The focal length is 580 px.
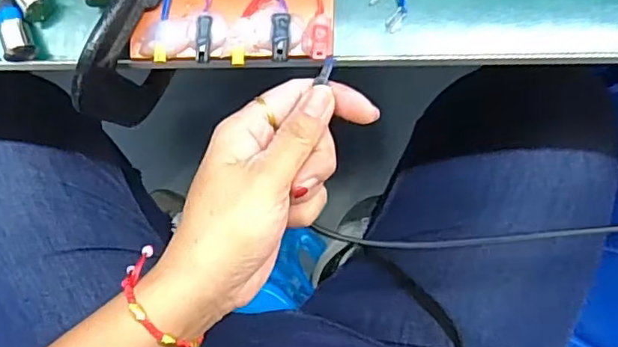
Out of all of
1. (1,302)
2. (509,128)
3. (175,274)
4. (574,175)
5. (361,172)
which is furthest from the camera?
(361,172)

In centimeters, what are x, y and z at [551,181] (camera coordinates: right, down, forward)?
(19.3, 0.6, 51.8)

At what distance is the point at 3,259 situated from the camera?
18.56 inches

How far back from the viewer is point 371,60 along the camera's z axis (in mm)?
342

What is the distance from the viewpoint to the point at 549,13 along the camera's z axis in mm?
344

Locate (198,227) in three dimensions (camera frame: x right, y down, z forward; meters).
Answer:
(-0.057, 0.028, 0.288)

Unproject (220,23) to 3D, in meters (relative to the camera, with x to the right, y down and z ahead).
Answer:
(-0.051, -0.085, 0.324)

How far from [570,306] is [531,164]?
0.12 m

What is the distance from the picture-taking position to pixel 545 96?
0.57 metres

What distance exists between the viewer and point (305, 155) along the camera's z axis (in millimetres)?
310

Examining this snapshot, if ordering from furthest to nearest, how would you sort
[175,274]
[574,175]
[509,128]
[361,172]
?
[361,172] → [509,128] → [574,175] → [175,274]

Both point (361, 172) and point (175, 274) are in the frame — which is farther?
point (361, 172)

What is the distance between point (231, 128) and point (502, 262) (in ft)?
0.96

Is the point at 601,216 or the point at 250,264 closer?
the point at 250,264

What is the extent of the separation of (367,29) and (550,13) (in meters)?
0.10

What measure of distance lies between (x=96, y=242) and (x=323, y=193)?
0.27 metres

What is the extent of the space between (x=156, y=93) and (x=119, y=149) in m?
0.26

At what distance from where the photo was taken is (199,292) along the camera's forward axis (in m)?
0.29

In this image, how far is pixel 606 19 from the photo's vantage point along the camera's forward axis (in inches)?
13.61

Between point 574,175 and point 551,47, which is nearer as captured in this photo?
point 551,47

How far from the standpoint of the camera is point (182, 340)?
301 mm

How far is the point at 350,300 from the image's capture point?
20.71 inches

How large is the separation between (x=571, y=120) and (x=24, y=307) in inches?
20.17
